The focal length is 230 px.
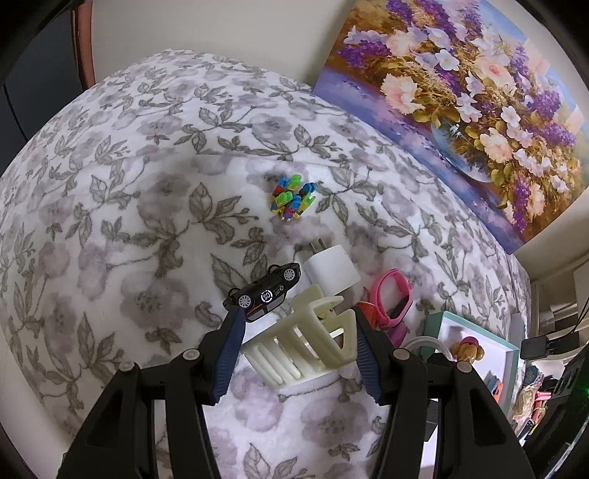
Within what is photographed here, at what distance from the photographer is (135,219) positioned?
199 millimetres

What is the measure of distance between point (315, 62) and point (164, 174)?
38.9cm

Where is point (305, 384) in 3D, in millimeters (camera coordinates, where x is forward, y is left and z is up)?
(185, -11, -121)

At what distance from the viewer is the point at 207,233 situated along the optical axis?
0.215m

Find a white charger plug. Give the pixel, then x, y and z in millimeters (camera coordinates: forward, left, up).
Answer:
(333, 269), at (207, -37, -15)

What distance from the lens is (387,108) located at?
0.329 metres

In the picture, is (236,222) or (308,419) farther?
(236,222)

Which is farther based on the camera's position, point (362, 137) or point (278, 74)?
point (278, 74)

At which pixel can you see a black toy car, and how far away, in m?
(267, 291), 0.181 m

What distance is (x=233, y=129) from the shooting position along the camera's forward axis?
0.279 meters

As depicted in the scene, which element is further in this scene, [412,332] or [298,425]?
[412,332]

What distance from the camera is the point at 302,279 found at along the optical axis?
0.223 meters

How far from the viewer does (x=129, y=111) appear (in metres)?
0.254

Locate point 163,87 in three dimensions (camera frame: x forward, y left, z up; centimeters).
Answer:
(29.3, 25.2, 32.1)

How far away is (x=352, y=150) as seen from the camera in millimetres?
321

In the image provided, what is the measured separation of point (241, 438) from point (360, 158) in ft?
1.271

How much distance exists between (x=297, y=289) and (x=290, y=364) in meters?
0.126

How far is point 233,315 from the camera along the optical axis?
10.2 cm

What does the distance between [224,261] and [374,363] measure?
0.560ft
